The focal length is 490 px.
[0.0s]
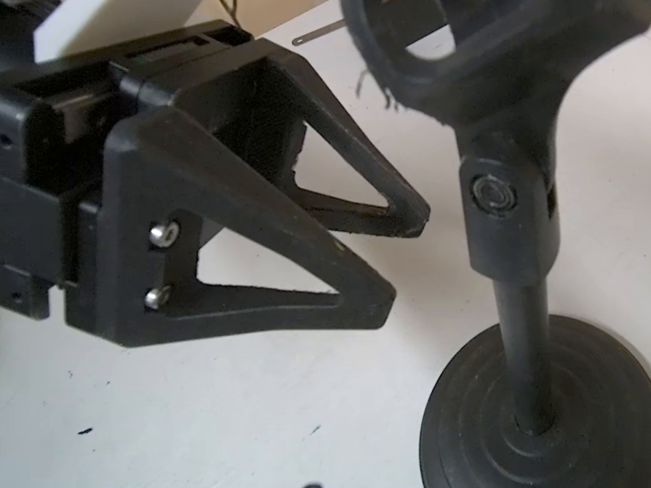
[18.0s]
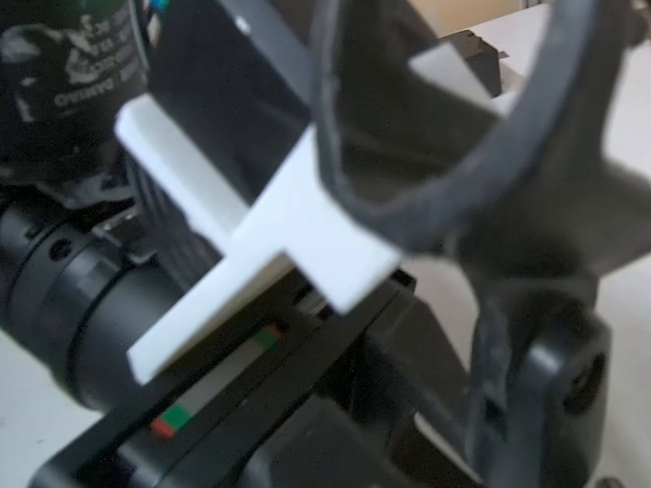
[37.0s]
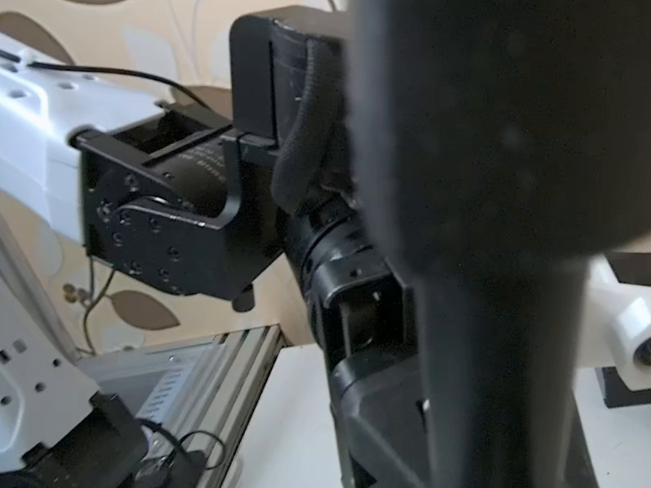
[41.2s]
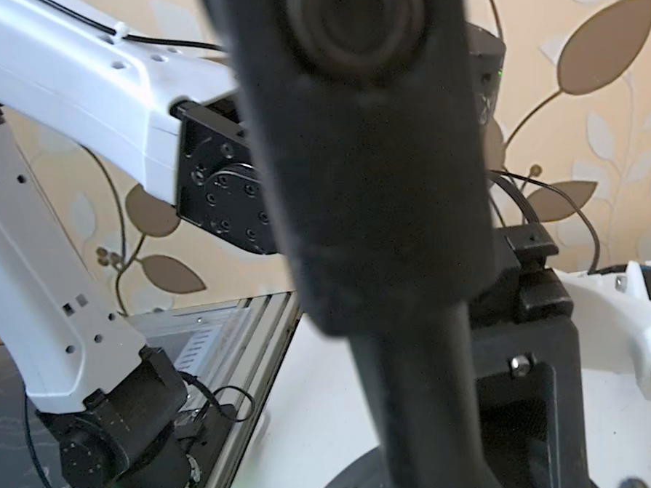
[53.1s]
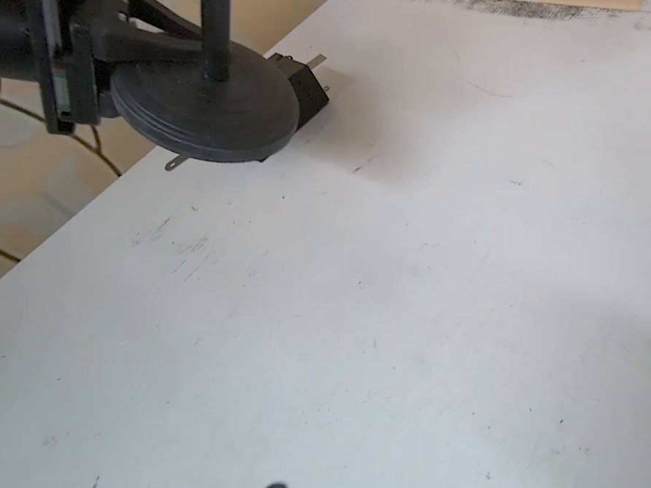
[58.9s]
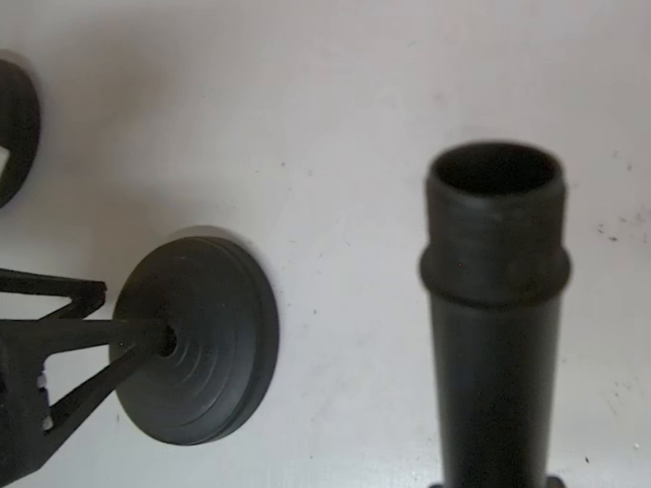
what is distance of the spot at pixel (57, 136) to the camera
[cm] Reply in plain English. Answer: Estimated at 43.5 cm.
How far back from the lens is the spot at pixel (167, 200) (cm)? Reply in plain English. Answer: About 36.8 cm.
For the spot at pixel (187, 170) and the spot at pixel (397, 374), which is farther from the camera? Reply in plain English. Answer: The spot at pixel (187, 170).
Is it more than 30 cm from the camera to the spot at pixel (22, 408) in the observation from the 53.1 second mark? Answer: Yes
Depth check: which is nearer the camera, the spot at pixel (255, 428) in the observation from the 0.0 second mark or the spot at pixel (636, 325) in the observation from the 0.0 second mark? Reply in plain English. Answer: Pretty sure it's the spot at pixel (636, 325) in the observation from the 0.0 second mark.
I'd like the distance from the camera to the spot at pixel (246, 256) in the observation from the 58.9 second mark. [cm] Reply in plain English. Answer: It's roughly 32.4 cm from the lens.
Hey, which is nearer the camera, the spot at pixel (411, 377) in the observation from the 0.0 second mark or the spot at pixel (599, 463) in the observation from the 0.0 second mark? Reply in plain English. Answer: That would be the spot at pixel (599, 463) in the observation from the 0.0 second mark.
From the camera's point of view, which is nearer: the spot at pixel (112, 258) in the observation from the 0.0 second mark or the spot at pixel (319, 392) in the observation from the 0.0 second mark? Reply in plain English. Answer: the spot at pixel (112, 258) in the observation from the 0.0 second mark
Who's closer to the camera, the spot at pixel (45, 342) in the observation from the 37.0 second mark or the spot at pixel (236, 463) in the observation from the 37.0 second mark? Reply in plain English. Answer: Looks like the spot at pixel (45, 342) in the observation from the 37.0 second mark.
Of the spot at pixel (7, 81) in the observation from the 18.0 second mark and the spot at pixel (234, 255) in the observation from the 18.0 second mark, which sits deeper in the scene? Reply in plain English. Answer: The spot at pixel (7, 81) in the observation from the 18.0 second mark is further away.
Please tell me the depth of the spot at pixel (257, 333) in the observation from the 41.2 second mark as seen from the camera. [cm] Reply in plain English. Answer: 74.6 cm, roughly.
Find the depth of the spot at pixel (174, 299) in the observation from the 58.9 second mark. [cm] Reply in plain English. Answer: It's about 33.7 cm away.
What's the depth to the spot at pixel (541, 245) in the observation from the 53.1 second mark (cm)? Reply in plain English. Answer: Roughly 31.6 cm.
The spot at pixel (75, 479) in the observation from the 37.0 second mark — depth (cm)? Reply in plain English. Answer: 44.5 cm or so.
